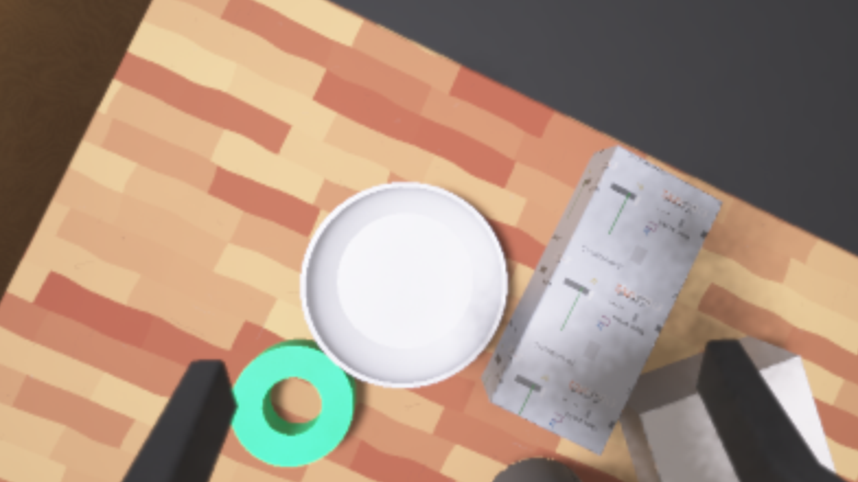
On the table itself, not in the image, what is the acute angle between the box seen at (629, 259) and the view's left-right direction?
63 degrees
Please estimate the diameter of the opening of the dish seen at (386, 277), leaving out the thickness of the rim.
4 inches
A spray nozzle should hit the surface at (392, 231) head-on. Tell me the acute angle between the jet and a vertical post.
0 degrees
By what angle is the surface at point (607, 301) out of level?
0 degrees
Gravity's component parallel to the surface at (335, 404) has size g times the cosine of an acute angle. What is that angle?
90 degrees
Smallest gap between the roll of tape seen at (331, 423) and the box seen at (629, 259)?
3 inches
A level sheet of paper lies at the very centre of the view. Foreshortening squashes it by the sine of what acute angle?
87 degrees
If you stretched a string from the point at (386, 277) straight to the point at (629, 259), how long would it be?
5 inches
